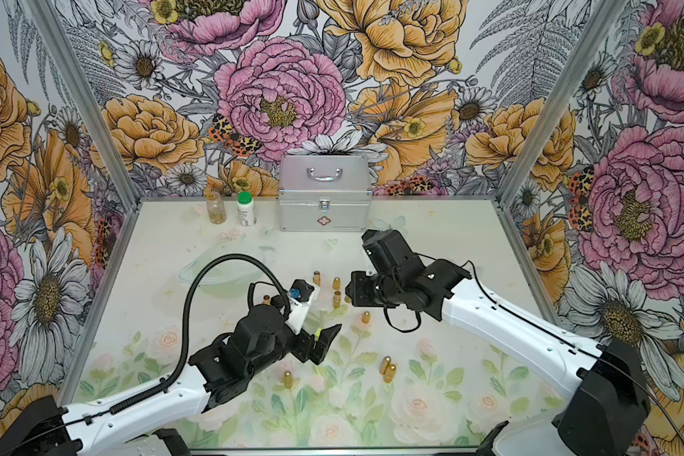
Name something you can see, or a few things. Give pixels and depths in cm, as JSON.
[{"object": "white bottle green cap", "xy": [245, 202], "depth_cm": 111.3}]
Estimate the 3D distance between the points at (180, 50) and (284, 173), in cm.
39.4
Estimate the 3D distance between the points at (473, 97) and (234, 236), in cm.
75.0
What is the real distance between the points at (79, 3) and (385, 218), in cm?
92.8
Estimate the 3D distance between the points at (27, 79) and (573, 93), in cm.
124.4
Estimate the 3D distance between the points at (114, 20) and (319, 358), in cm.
84.3
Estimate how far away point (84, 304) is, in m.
1.021
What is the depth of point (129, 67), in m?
0.944
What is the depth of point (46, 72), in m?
0.866
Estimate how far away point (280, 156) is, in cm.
114.5
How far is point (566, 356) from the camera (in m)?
0.451
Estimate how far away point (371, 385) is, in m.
0.874
